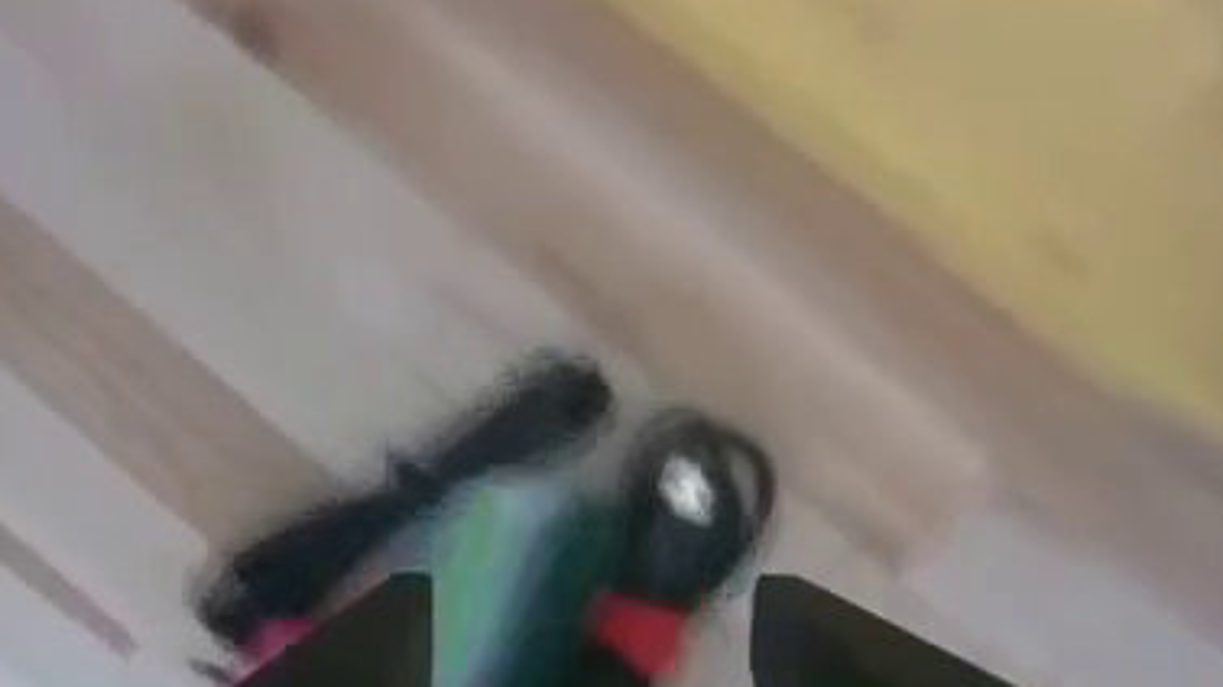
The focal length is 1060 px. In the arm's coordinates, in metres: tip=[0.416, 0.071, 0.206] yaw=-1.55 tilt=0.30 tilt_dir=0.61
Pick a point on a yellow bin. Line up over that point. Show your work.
Yellow bin: at (1146, 53)
Where the gripper would land: (651, 416)
Gap right in the image ≈ 0.136 m
Gap up in the image ≈ 0.105 m
Image right, in the arm's axes = (cos(yaw), sin(yaw)) = (cos(-1.55), sin(-1.55)) = (0.021, -1.000)
Image up, in the arm's axes = (-sin(yaw), cos(yaw)) = (1.000, 0.021)
Move = gap right * image right + gap up * image up = 0.136 * (0.021, -1.000) + 0.105 * (1.000, 0.021) = (0.108, -0.134) m
Goal = tip + move = (0.416, 0.071) + (0.108, -0.134) = (0.524, -0.063) m
Length of the move = sqrt(0.108^2 + (-0.134)^2) = 0.172 m
Lined up before moving (within 0.02 m)? 0.172 >= 0.02, so no
